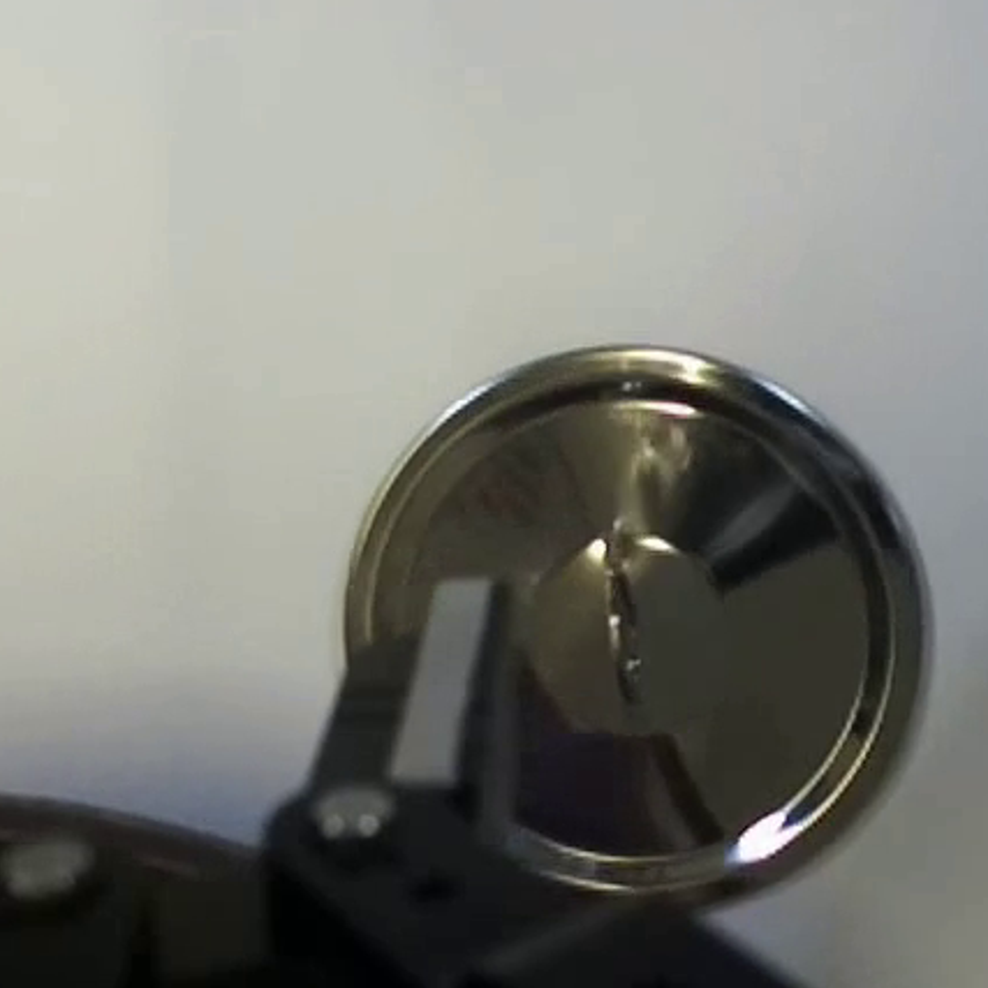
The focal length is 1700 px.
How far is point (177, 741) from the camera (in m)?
0.312
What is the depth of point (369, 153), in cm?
29.3
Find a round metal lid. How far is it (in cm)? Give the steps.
Pixel: (635, 482)
Opposite edges: (479, 392), (829, 838)
Size in the image = sqrt((829 - 479)^2 + (838 - 392)^2) = 567 px
True size ≈ 9.9 cm
Distance = focal length * true size / size in the image = 1700 * 9.9 / 567 = 29.7 cm
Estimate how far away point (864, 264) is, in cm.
28.7
